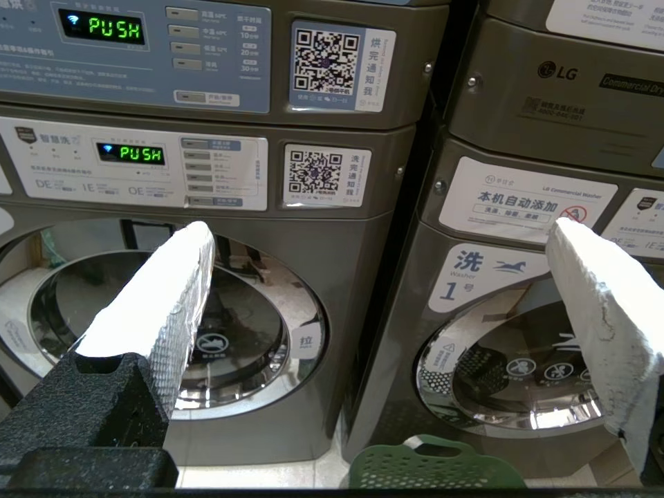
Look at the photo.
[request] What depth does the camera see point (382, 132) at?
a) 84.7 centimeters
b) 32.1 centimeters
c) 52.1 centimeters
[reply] c
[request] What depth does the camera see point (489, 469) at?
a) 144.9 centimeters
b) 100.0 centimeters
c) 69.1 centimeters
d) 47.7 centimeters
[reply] b
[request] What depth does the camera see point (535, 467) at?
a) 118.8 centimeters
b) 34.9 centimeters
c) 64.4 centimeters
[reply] a
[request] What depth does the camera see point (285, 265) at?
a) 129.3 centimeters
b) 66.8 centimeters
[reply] b
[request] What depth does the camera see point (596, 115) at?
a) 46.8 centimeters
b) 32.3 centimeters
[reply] a
